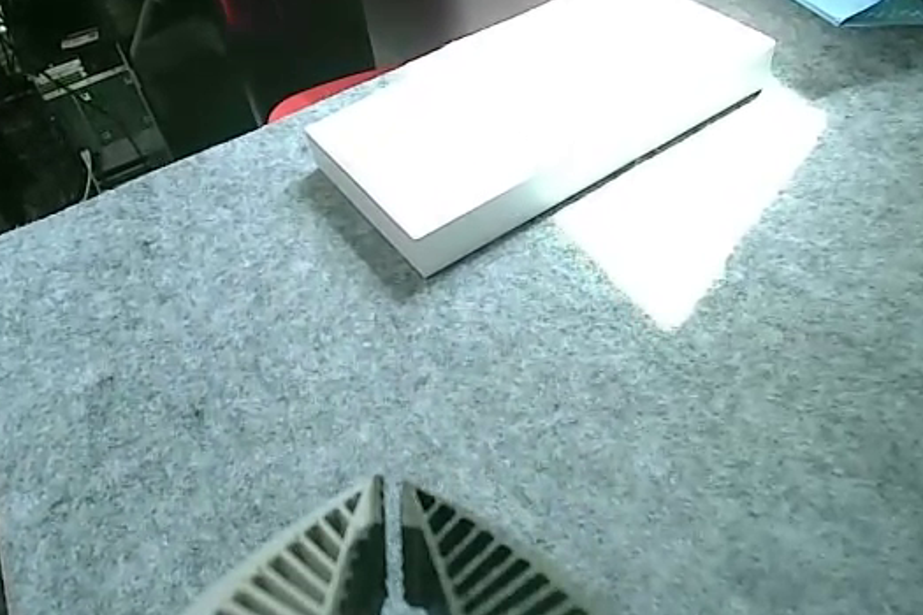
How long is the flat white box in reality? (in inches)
7.5
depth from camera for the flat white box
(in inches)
13.6
